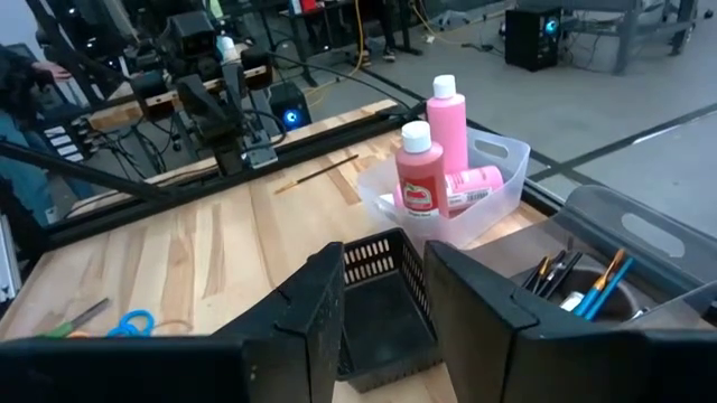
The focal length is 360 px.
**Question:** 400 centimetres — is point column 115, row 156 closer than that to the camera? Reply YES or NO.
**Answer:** YES

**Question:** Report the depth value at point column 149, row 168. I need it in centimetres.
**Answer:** 173.8 centimetres

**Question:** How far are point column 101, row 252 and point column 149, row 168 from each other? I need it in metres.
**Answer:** 1.286 metres

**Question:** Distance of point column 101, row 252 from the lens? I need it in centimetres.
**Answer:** 60.6 centimetres

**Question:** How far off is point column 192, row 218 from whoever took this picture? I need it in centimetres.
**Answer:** 63.7 centimetres

